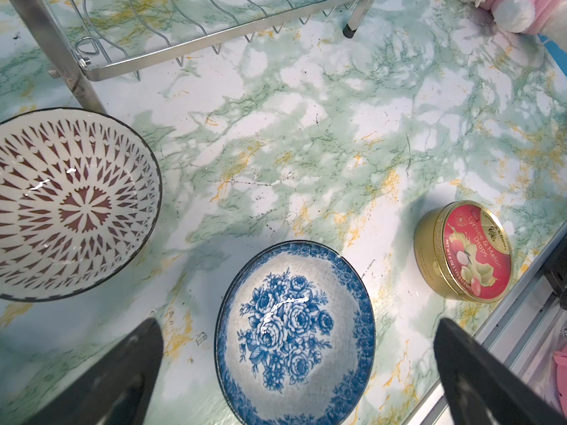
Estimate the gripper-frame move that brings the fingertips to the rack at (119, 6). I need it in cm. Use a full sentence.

Relative to the jaws and in their own frame, the rack is 18.0 centimeters to the left, 10.3 centimeters up and 27.1 centimeters forward.

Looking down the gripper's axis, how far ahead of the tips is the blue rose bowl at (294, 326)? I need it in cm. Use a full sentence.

Looking down the gripper's axis, the fingertips are behind the blue rose bowl at (294, 326) by 9.9 centimeters.

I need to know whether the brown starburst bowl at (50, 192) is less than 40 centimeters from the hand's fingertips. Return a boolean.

True

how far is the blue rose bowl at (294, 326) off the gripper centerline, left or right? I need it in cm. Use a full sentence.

The left-right offset of the blue rose bowl at (294, 326) with respect to the end effector is 0.2 centimeters to the right.

